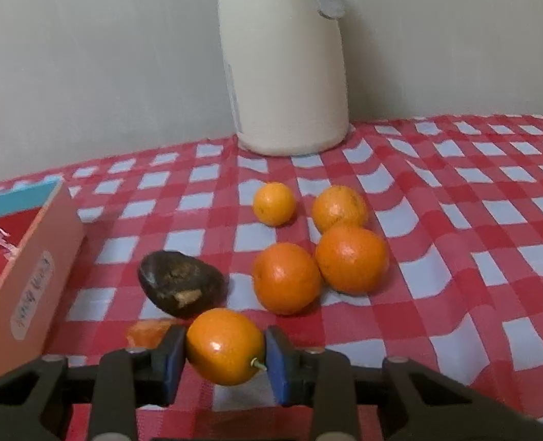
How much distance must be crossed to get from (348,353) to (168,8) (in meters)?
0.454

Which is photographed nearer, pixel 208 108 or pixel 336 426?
pixel 336 426

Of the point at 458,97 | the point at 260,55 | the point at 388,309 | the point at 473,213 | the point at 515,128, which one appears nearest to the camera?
the point at 388,309

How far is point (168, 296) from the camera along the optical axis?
20.1cm

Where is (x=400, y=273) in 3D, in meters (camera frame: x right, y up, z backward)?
(0.082, -0.032, -0.230)

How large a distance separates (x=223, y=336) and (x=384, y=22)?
0.471 m

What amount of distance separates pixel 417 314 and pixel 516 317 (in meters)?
0.063

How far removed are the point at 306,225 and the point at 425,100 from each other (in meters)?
0.339

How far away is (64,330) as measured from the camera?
0.213 meters

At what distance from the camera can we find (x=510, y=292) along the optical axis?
7.85 inches

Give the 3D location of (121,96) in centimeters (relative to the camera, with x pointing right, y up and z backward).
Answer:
(-20.5, 17.8, -48.6)

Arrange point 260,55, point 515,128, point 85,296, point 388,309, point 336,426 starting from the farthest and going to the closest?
point 515,128
point 260,55
point 85,296
point 388,309
point 336,426

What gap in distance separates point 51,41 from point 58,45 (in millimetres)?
14

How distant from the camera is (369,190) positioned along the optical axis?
12.61 inches

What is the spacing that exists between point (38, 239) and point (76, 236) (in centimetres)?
6.9

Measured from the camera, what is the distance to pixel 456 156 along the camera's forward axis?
36.5cm

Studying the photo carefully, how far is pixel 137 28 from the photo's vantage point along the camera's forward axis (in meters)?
0.440

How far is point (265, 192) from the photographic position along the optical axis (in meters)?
0.281

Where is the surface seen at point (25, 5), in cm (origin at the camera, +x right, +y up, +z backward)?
(-33.9, 32.0, -40.1)

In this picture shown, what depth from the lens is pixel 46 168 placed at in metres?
0.533

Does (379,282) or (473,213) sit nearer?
(379,282)

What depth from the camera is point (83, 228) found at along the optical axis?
0.325 m

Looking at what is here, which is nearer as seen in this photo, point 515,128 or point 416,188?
point 416,188
